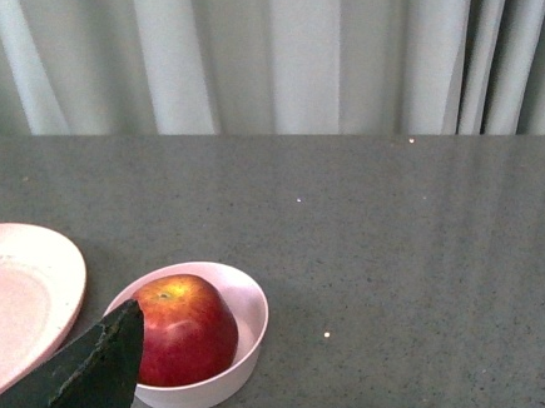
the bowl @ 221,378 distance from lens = 13.3 in
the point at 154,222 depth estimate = 21.8 in
